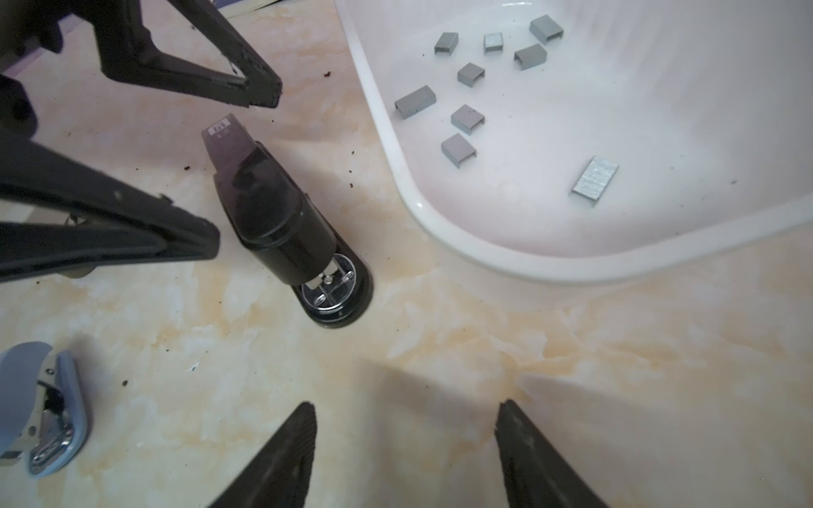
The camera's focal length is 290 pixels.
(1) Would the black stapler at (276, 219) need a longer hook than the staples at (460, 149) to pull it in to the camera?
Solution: no
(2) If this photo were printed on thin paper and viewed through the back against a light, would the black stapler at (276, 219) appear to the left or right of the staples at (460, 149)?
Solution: right
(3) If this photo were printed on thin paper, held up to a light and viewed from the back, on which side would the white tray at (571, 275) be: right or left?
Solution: left
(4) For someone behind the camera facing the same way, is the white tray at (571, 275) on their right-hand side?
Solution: yes
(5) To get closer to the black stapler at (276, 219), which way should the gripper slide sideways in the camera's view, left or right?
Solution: left
